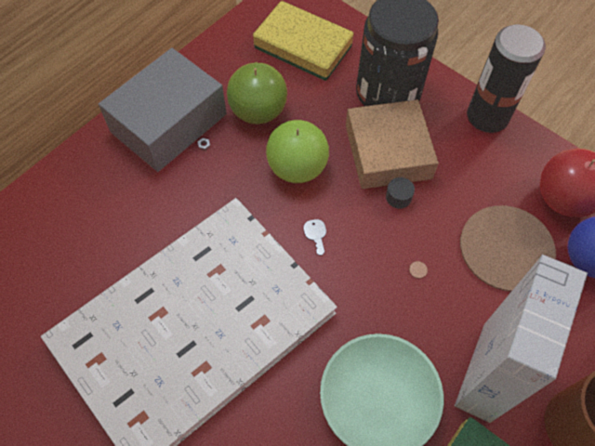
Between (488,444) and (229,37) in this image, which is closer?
(488,444)

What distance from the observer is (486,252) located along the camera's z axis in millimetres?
702

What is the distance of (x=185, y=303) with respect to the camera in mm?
655

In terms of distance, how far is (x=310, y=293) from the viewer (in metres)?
0.661

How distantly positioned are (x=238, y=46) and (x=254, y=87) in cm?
14.0

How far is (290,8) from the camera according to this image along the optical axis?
2.757 ft

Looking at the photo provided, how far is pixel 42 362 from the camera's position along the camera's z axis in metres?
0.646

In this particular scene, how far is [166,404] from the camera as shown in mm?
607

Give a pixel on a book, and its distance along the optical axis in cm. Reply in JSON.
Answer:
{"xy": [188, 330], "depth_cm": 64.1}

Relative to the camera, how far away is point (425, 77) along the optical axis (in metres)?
0.750

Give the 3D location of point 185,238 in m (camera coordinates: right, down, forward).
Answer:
(-0.121, 0.017, 0.689)

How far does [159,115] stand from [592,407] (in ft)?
1.797

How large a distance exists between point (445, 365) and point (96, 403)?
0.346m

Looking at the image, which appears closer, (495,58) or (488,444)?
(488,444)

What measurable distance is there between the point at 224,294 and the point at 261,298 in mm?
39

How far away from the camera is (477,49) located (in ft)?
6.028

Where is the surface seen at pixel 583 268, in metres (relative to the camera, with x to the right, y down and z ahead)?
(0.298, 0.047, 0.664)

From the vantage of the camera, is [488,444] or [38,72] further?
[38,72]

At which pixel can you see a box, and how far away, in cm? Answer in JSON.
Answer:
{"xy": [522, 340], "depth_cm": 47.8}
